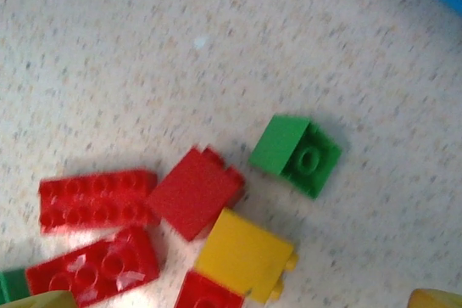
Prompt: What lateral offset do the fingertips have to make up to be aligned with the green cube at (297, 155)? Give it in inches.
Response: Seen from the wrist camera, the green cube at (297, 155) is offset from the fingertips by 1.1 in to the right.

Prompt: How far forward is the green cube at (297, 155), measured from the fingertips along where the gripper points? Give it in inches.
Response: The fingertips would come level with the green cube at (297, 155) after a forward move of 3.5 in.

Prompt: Going 2 in along the direction the fingers point: short of the red square at (194, 190) still? Answer yes or no.
Response: Yes

